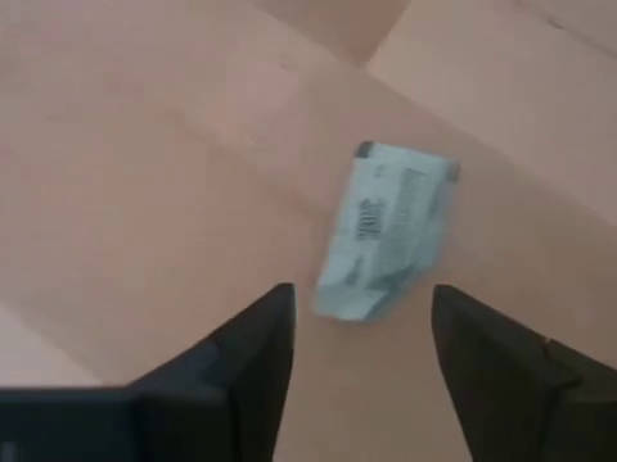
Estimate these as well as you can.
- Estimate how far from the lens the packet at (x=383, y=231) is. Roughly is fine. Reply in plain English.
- It's roughly 14 cm from the lens.
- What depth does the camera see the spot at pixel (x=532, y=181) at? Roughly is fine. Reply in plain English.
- I'd estimate 13 cm.
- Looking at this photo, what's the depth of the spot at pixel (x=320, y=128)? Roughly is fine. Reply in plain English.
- It's roughly 15 cm from the lens.
